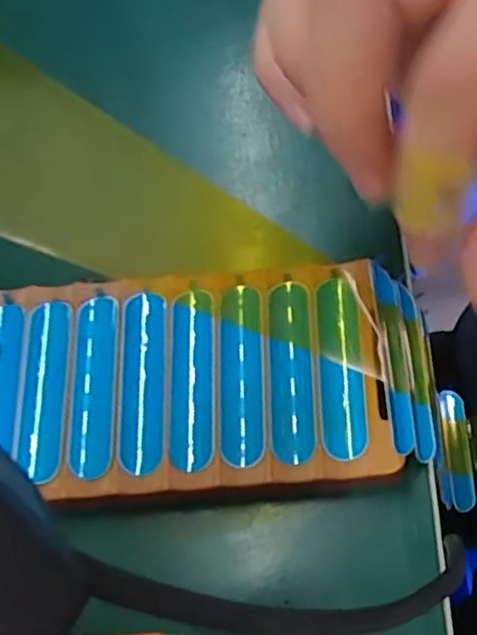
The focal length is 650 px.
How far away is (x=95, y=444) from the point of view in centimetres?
20.9

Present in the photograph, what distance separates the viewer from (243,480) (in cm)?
19.4

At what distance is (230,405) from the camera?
0.207 meters

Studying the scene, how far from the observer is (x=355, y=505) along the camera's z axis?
20.1 cm

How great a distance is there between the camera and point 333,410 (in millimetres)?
199

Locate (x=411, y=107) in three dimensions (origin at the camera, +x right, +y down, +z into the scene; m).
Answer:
(0.039, -0.044, 0.151)

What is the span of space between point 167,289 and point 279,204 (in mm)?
58

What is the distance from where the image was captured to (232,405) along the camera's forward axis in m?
0.207

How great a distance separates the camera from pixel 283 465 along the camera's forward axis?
193mm

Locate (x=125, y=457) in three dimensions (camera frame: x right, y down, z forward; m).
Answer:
(-0.034, 0.045, 0.205)

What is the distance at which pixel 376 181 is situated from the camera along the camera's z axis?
0.166 metres

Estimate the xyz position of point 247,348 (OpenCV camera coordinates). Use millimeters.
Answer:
(4, 12, 215)

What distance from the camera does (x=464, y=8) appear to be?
0.158 m
